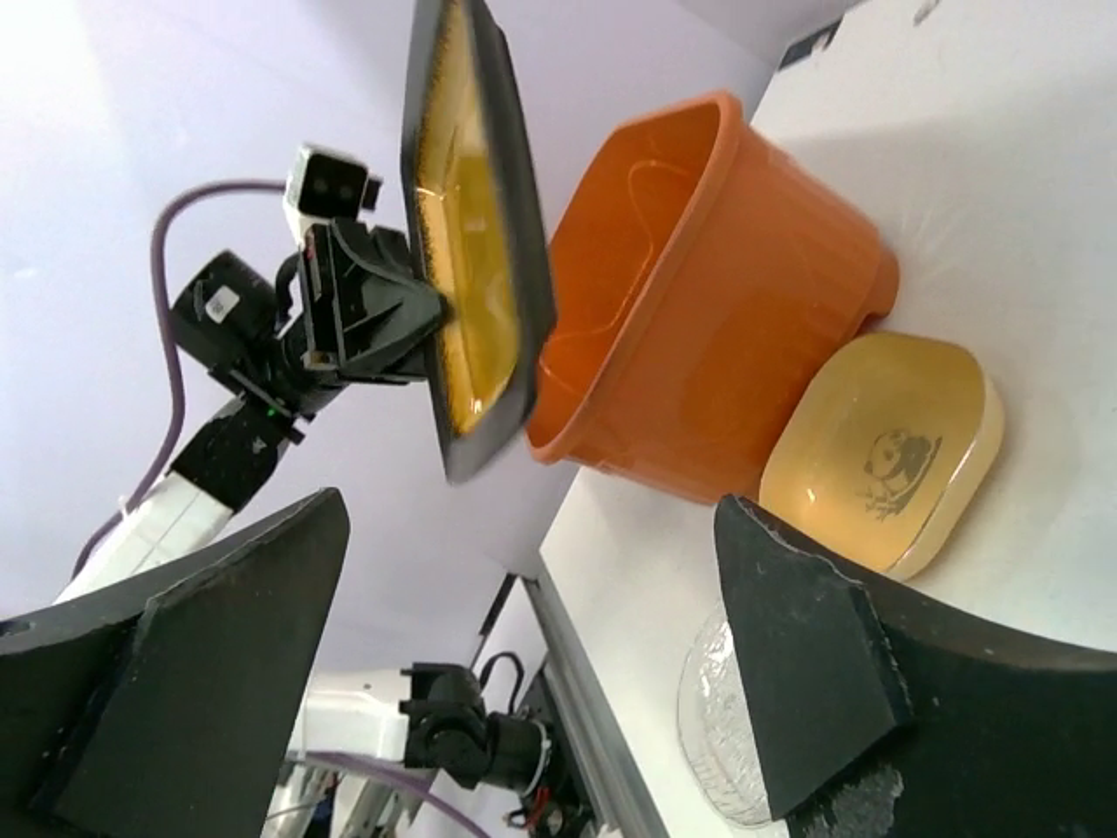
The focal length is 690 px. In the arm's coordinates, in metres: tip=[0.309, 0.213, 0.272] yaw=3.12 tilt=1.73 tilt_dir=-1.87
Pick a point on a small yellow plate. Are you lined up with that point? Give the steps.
Small yellow plate: at (885, 449)
Going straight down, the gripper lands: right of the picture
Offset right in the picture ~ -0.015 m
Offset up in the picture ~ 0.225 m
Picture right, in the arm's axes = (cos(yaw), sin(yaw)) = (cos(3.12), sin(3.12)) = (-1.000, 0.022)
Picture up, in the arm's axes = (-sin(yaw), cos(yaw)) = (-0.022, -1.000)
Move = offset right * picture right + offset up * picture up = -0.015 * (-1.000, 0.022) + 0.225 * (-0.022, -1.000) = (0.010, -0.225) m
New position = tip + move = (0.309, 0.213) + (0.010, -0.225) = (0.319, -0.012) m
Distance to move = sqrt(0.010**2 + (-0.225)**2) = 0.225 m
Lined up (within 0.02 m)? 0.225 >= 0.02, so no
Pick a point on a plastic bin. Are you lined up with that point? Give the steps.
Plastic bin: at (716, 271)
Going straight down, the gripper lands: right of the picture
Offset right in the picture ~ 0.009 m (as if seen from straight overhead; perspective puts the point's pixel left of the landing spot)
Offset up in the picture ~ 0.284 m
Picture right, in the arm's axes = (cos(yaw), sin(yaw)) = (cos(3.12), sin(3.12)) = (-1.000, 0.022)
Picture up, in the arm's axes = (-sin(yaw), cos(yaw)) = (-0.022, -1.000)
Move = offset right * picture right + offset up * picture up = 0.009 * (-1.000, 0.022) + 0.284 * (-0.022, -1.000) = (-0.015, -0.284) m
New position = tip + move = (0.309, 0.213) + (-0.015, -0.284) = (0.294, -0.071) m
Distance to move = sqrt((-0.015)**2 + (-0.284)**2) = 0.284 m
Lined up (within 0.02 m)? 0.284 >= 0.02, so no
